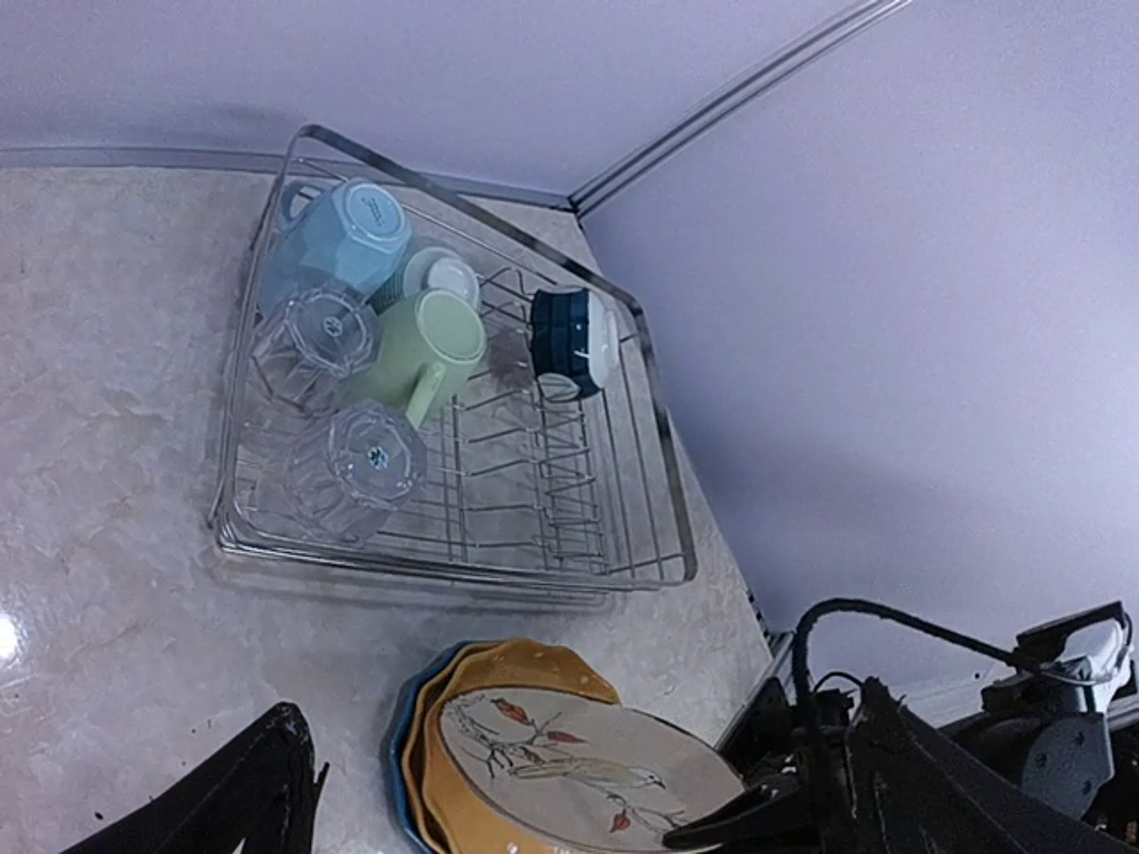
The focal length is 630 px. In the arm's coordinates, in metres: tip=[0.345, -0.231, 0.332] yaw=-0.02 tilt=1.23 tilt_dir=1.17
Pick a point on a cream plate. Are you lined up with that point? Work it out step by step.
Cream plate: at (591, 774)
Going straight down, the gripper lands at: (177, 748)
Error right in the image ≈ 0.207 m
Error up in the image ≈ 0.009 m (as if seen from straight overhead; perspective puts the point's pixel below the landing spot)
Image right, in the arm's axes = (cos(yaw), sin(yaw)) = (cos(-0.02), sin(-0.02)) = (1.000, -0.020)
Image up, in the arm's axes = (-sin(yaw), cos(yaw)) = (0.020, 1.000)
Move = error right · image right + error up · image up = 0.207 · (1.000, -0.020) + 0.009 · (0.020, 1.000) = (0.207, 0.005) m
New position = tip + move = (0.345, -0.231) + (0.207, 0.005) = (0.552, -0.226) m
Distance to move = √(0.207² + 0.005²) = 0.207 m
Lined up (within 0.02 m)? 0.207 ≥ 0.02, so no
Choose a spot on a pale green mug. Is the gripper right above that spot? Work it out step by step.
Pale green mug: at (433, 337)
Going straight down, the gripper lands at: (177, 748)
Error right in the image ≈ 0.068 m
Error up in the image ≈ 0.258 m
Image right, in the arm's axes = (cos(yaw), sin(yaw)) = (cos(-0.02), sin(-0.02)) = (1.000, -0.020)
Image up, in the arm's axes = (-sin(yaw), cos(yaw)) = (0.020, 1.000)
Move = error right · image right + error up · image up = 0.068 · (1.000, -0.020) + 0.258 · (0.020, 1.000) = (0.073, 0.257) m
New position = tip + move = (0.345, -0.231) + (0.073, 0.257) = (0.418, 0.026) m
Distance to move = √(0.073² + 0.257²) = 0.267 m
Lined up (within 0.02 m)? 0.267 ≥ 0.02, so no
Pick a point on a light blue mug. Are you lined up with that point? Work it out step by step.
Light blue mug: at (349, 235)
Going straight down, the gripper lands at: (177, 748)
Error right in the image ≈ -0.008 m (as if seen from straight overhead; perspective puts the point's pixel right of the landing spot)
Error up in the image ≈ 0.291 m
Image right, in the arm's axes = (cos(yaw), sin(yaw)) = (cos(-0.02), sin(-0.02)) = (1.000, -0.020)
Image up, in the arm's axes = (-sin(yaw), cos(yaw)) = (0.020, 1.000)
Move = error right · image right + error up · image up = -0.008 · (1.000, -0.020) + 0.291 · (0.020, 1.000) = (-0.002, 0.291) m
New position = tip + move = (0.345, -0.231) + (-0.002, 0.291) = (0.343, 0.060) m
Distance to move = √((-0.002)² + 0.291²) = 0.291 m
Lined up (within 0.02 m)? 0.291 ≥ 0.02, so no
